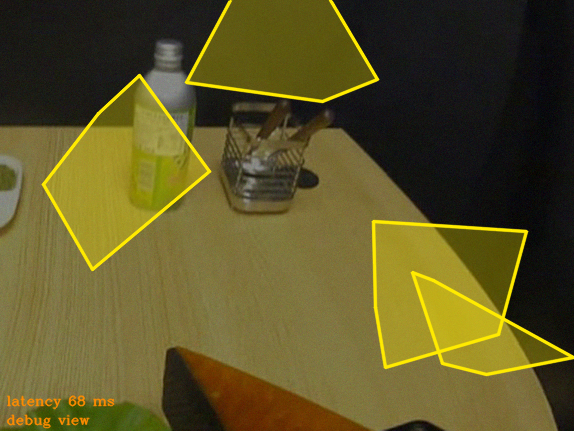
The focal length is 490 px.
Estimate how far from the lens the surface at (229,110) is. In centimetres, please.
About 78.8 cm
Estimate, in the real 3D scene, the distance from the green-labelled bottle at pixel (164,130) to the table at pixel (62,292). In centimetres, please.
About 19.5 cm
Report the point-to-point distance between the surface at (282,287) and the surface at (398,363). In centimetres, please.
About 13.6 cm
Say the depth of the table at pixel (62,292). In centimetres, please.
About 37.5 cm
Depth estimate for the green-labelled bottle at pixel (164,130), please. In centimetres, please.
About 44.2 cm
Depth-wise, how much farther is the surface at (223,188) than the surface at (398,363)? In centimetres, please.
About 16.8 cm
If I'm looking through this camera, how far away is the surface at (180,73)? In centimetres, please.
About 43.6 cm
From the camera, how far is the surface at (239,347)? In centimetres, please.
About 37.6 cm
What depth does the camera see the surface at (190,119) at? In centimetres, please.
About 45.6 cm
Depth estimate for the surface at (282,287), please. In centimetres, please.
About 44.5 cm
